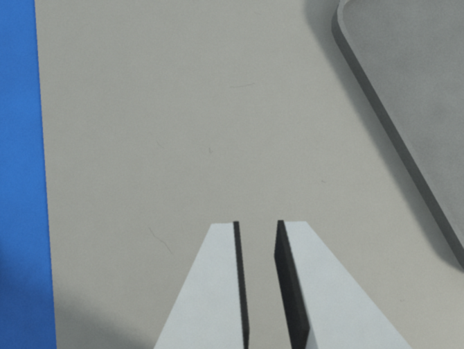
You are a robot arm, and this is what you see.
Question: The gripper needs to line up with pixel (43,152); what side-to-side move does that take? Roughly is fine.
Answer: left 0.10 m

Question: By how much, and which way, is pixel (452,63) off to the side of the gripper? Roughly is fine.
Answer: right 0.12 m

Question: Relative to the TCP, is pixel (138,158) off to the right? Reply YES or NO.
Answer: NO

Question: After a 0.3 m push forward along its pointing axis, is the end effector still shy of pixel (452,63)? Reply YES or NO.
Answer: NO

